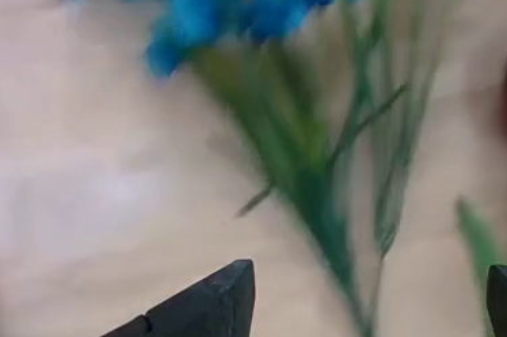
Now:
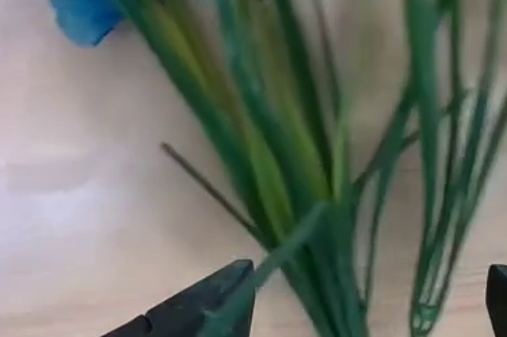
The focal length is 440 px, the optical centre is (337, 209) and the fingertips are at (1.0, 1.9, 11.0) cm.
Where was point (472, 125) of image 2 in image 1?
[403, 109]
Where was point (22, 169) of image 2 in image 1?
[120, 160]
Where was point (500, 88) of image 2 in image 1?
[422, 84]
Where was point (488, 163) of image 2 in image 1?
[419, 132]
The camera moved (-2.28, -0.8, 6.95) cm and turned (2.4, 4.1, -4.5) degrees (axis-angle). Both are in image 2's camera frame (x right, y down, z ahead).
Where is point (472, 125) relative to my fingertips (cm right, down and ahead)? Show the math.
In image 1: (403, 109)
Lens distortion: small
With the camera's turn undone = (403, 109) rotated by (-2.4, -4.1, 4.5) degrees = (377, 133)
Disparity in x = 377 − 472 = -95 px
Pixels from centre = 377 − 337 = 40 px
Depth = (focal length × move right − pixels from centre × move ahead) / disparity = (440 × (-2.28) − 40 × 6.95) / (-95) = (-1003.2 − 278) / (-95) = -1281.2 / (-95) = 13.5 cm
Right of the camera = (x − centre x) × depth / focal length = (472 − 337) × 13.5 / 440 = 4.1 cm
Down from the camera = (y − centre y) × depth / focal length = (125 − 209) × 13.5 / 440 = -2.6 cm
Offset = (right, down, depth) − fingertips = (4.1, -2.6, 13.5) − (1.0, 1.9, 11.0) = (3.1, -4.5, 2.5) cm
Between the fingers? no
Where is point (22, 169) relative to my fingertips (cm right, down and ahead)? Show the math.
In image 1: (120, 160)
Lens distortion: small
With the camera's turn undone = (120, 160) rotated by (-2.4, -4.1, 4.5) degrees = (85, 158)
Disparity in x = 85 − 22 = 63 px
Pixels from centre = 85 − 337 = -252 px
Depth = (focal length × move right − pixels from centre × move ahead) / disparity = (440 × (-2.28) − (-252) × 6.95) / 63 = (-1003.2 − (-1751.4)) / 63 = 748.2 / 63 = 11.9 cm
Right of the camera = (x − centre x) × depth / focal length = (22 − 337) × 11.9 / 440 = -8.5 cm
Down from the camera = (y − centre y) × depth / focal length = (169 − 209) × 11.9 / 440 = -1.1 cm
Offset = (right, down, depth) − fingertips = (-8.5, -1.1, 11.9) − (1.0, 1.9, 11.0) = (-9.5, -3.0, 0.9) cm
Between the fingers? no
